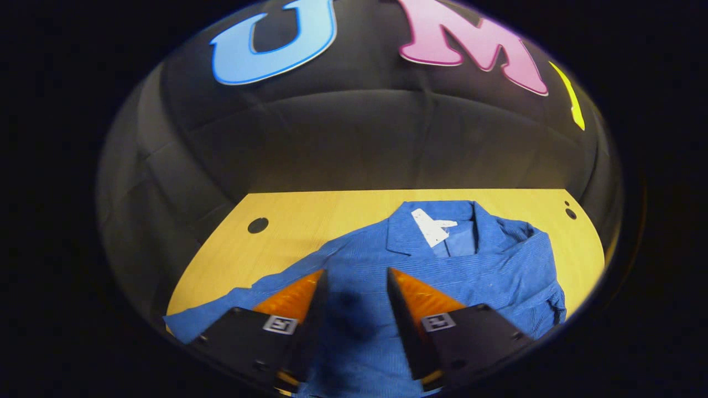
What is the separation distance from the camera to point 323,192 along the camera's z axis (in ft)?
1.463

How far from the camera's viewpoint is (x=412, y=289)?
10.8cm

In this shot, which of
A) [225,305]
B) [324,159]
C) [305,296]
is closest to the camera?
[305,296]

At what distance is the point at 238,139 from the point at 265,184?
167mm

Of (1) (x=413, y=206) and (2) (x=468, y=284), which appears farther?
(1) (x=413, y=206)

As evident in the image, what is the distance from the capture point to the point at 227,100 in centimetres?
26.2

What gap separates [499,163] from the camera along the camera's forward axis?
306mm

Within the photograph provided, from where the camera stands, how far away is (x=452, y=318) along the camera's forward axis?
0.061m

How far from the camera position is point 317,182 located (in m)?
0.430

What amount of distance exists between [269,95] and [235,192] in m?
0.375

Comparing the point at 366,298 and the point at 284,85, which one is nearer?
the point at 366,298

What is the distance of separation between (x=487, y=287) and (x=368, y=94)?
40.0cm

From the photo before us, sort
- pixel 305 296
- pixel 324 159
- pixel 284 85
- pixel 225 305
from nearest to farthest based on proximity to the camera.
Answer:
pixel 305 296 < pixel 225 305 < pixel 284 85 < pixel 324 159

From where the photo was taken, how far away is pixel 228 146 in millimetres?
362

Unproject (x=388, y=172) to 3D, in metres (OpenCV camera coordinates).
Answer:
(0.073, -0.079, 0.384)

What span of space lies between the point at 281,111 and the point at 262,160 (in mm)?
155

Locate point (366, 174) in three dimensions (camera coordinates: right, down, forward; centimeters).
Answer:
(2.5, -7.3, 39.8)

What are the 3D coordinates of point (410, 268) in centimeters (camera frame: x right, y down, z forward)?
(8.0, 10.7, 23.3)

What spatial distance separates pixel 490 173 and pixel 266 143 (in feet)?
1.777

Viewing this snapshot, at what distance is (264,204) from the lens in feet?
1.407

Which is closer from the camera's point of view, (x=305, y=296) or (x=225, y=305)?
(x=305, y=296)

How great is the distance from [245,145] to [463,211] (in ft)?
1.744

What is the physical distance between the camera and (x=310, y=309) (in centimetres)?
9.3
